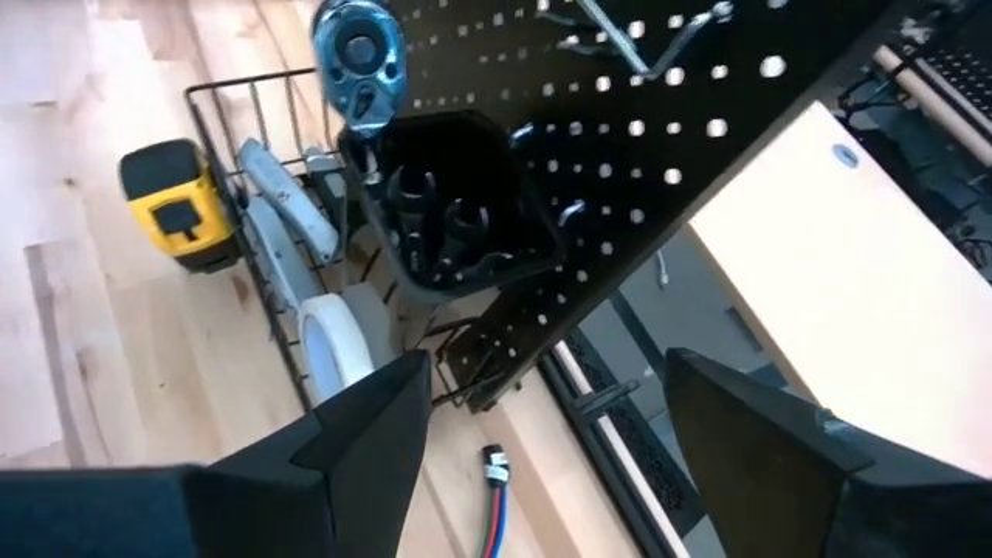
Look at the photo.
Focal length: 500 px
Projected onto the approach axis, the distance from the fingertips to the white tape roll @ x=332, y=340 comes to 17.5 cm.
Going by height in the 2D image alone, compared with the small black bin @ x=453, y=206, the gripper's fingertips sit lower.
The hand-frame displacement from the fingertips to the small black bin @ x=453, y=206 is 3.3 cm to the left, 0.2 cm up and 15.3 cm forward.
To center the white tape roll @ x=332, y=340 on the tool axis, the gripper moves 11.1 cm to the left and 8.4 cm down.
